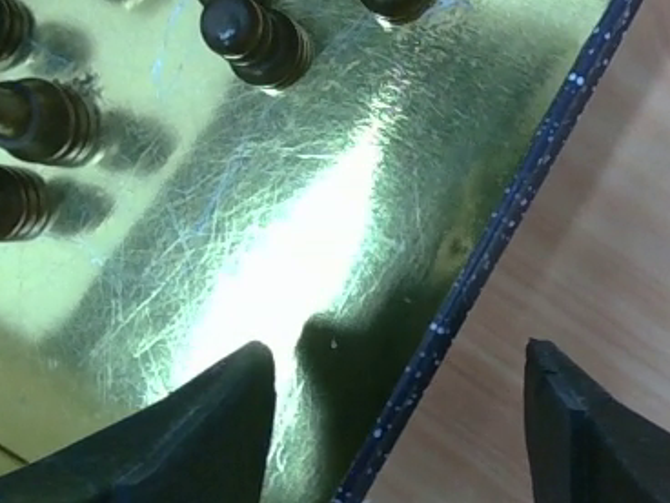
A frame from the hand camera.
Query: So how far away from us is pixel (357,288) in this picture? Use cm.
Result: 16.7 centimeters
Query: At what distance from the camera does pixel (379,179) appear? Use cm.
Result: 16.5 centimeters
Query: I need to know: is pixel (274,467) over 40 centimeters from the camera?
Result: no
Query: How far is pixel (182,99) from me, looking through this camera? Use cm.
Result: 17.3 centimeters
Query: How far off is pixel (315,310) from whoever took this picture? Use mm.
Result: 169 millimeters
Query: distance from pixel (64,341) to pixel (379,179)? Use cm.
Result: 7.9 centimeters
